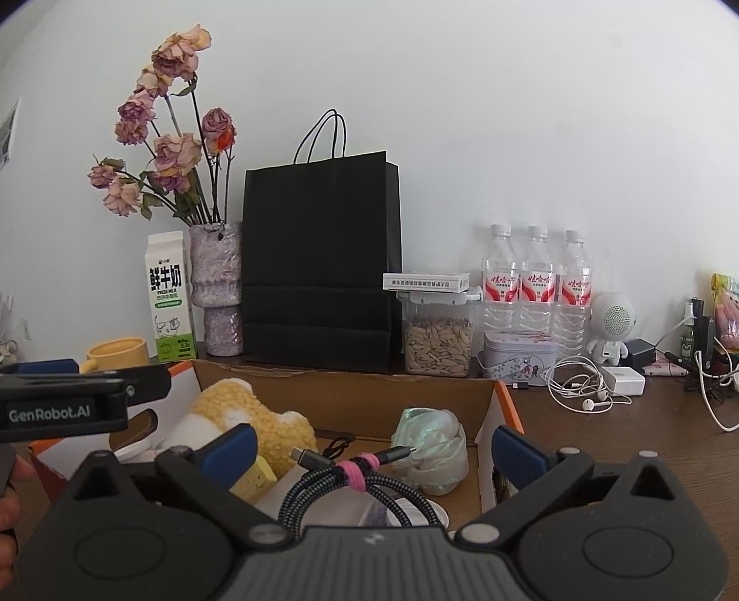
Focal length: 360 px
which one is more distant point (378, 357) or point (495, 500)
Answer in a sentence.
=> That would be point (378, 357).
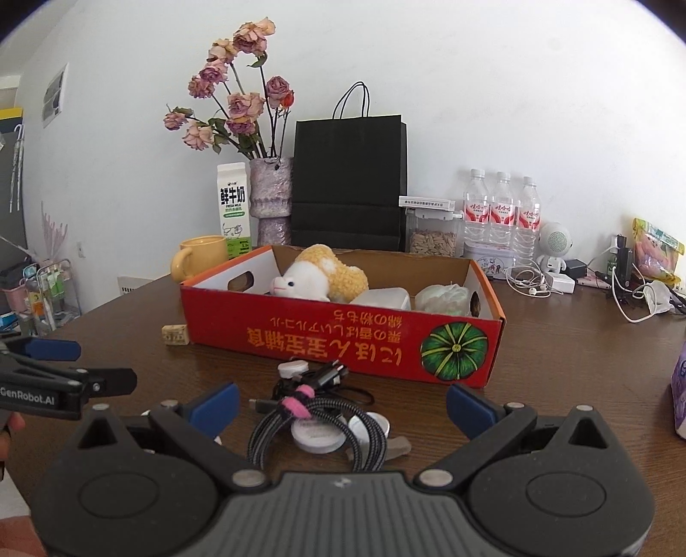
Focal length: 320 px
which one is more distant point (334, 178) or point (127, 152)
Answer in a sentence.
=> That would be point (127, 152).
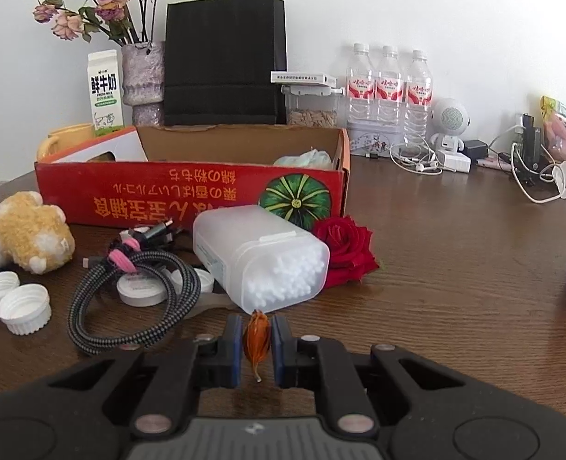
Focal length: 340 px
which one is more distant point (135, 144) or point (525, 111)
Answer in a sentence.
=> That would be point (525, 111).
